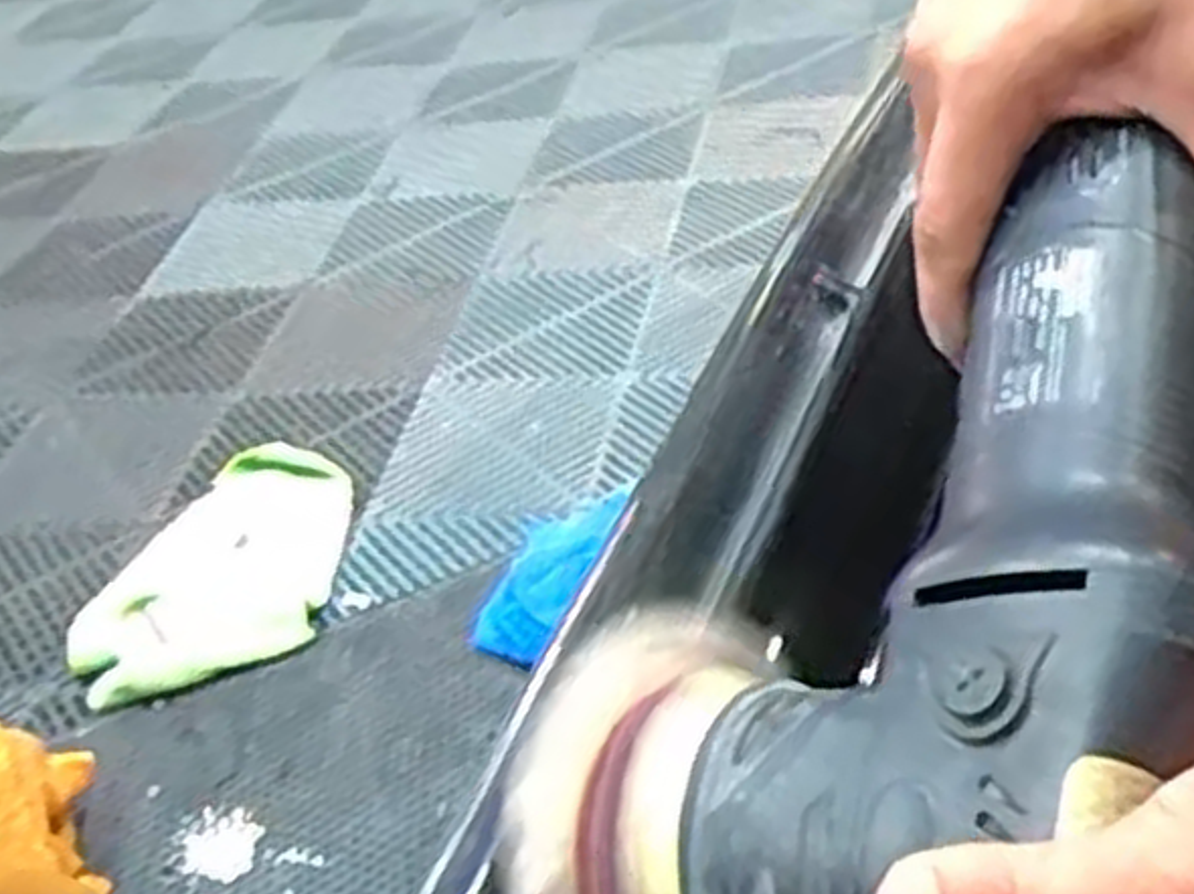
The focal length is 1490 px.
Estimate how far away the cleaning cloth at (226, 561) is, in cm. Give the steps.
Opposite edges: (94, 712), (340, 466)
Actual size ≈ 28.7 cm
Size in pixels = √((340 - 94)² + (712 - 466)²) = 348 px
Depth = focal length × actual size / size in pixels = 1490 × 28.7 / 348 = 122.9 cm
